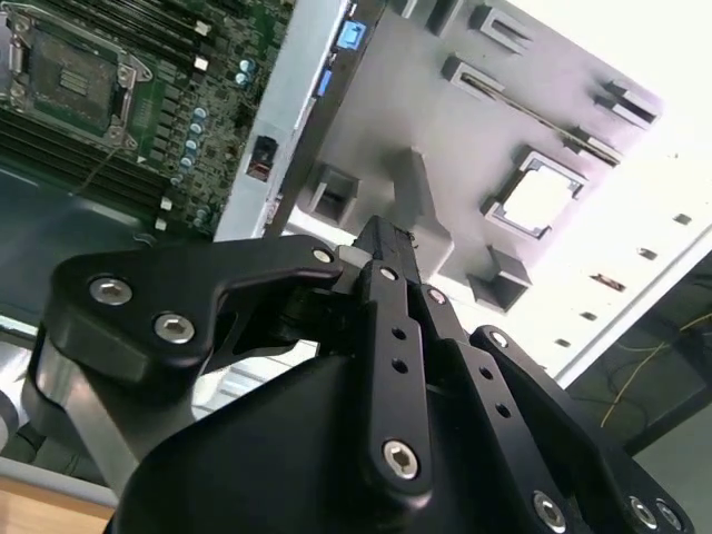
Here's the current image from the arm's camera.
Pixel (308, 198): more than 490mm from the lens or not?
no
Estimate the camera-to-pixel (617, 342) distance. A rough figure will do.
1474mm
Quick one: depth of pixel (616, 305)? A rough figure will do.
427mm
